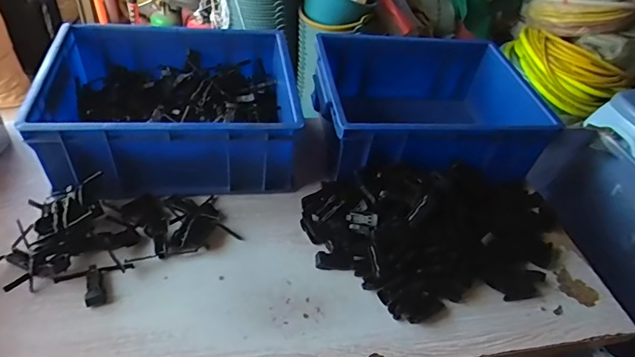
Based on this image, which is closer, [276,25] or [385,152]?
[385,152]

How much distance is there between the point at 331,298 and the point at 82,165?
0.354 metres

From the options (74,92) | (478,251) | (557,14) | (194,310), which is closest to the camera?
(194,310)

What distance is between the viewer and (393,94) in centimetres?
85.0

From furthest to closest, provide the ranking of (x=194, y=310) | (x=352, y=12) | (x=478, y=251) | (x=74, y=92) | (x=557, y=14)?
(x=557, y=14) > (x=352, y=12) > (x=74, y=92) > (x=478, y=251) > (x=194, y=310)

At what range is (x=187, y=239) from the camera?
558 mm

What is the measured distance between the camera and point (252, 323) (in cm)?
50.2

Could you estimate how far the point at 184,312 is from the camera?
50.3cm

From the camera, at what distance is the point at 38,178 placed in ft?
2.005

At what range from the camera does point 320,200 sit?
2.063ft

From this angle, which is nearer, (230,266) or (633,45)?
(230,266)

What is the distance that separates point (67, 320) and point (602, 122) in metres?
1.775

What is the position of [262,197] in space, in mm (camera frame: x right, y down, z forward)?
(-80, 27, 637)

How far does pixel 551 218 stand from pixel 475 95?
0.923ft

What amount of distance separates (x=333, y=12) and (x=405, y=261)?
1.313 meters

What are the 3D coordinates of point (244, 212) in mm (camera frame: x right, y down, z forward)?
(-102, 47, 616)

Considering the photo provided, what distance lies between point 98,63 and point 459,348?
675mm

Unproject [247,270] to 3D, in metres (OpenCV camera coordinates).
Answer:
(-0.088, 0.115, 0.550)

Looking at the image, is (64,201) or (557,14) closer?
(64,201)

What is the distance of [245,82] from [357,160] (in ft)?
0.794

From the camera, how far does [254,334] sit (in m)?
0.493

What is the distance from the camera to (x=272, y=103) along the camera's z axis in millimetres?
723

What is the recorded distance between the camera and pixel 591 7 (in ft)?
5.380
